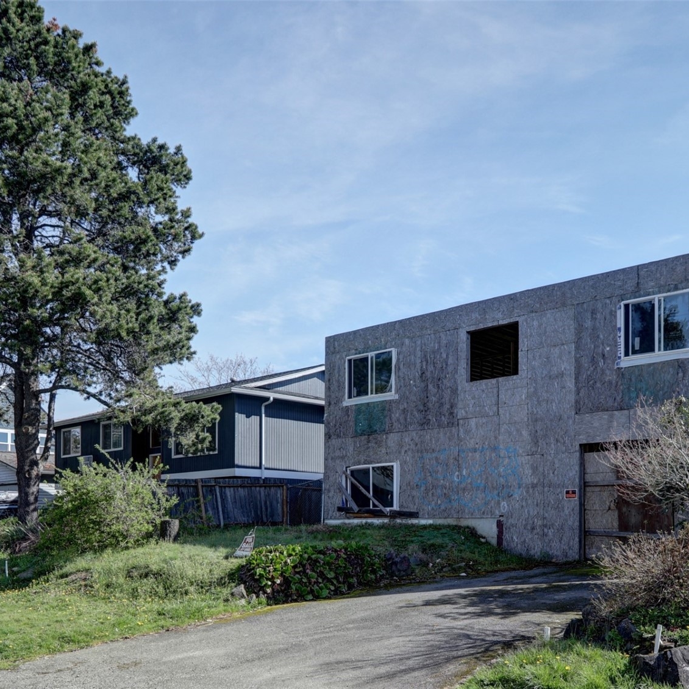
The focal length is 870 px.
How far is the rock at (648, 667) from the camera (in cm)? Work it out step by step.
Edge pixels: (630, 660), (666, 660)
Physical size ~ 32.9 cm
Apparent size = 666 - 630 = 36 px
Distance from the camera = focal length * physical size / apparent size = 870 * 32.9 / 36 = 795.1 cm
